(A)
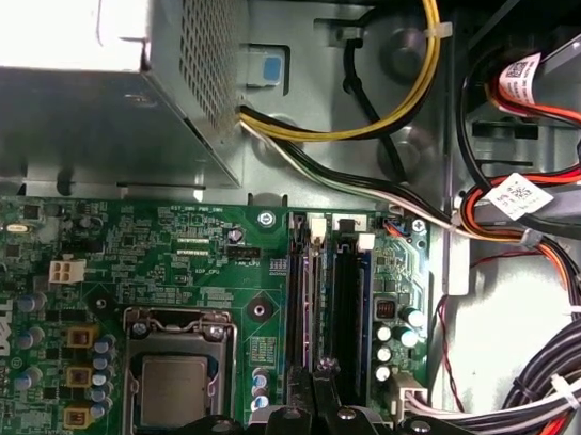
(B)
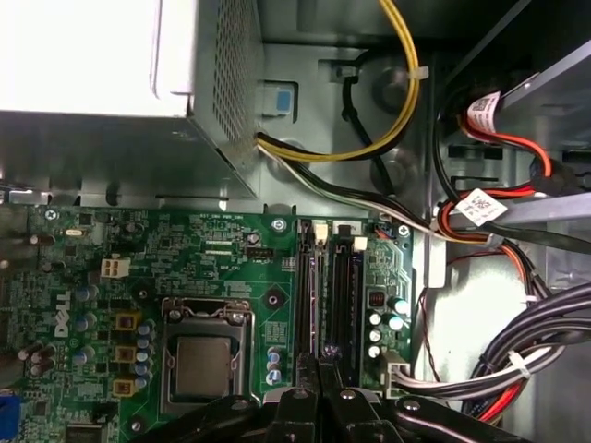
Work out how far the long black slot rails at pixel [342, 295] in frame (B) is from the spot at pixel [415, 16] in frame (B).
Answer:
15.5cm.
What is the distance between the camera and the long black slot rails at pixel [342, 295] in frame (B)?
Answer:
20.6cm.
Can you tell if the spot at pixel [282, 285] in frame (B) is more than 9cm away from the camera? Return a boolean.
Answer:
True
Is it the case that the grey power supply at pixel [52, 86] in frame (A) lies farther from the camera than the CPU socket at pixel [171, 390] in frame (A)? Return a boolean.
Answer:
False
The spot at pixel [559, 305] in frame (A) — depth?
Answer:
22.0cm.
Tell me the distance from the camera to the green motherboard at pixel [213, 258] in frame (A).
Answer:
20.2cm.
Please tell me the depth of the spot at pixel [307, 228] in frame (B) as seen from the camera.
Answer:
21.1cm.
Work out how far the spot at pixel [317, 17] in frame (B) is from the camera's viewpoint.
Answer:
20.0cm.
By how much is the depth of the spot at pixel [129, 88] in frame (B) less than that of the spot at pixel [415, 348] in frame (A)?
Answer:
12.5cm.
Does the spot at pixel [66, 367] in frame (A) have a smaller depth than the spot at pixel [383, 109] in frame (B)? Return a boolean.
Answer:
True
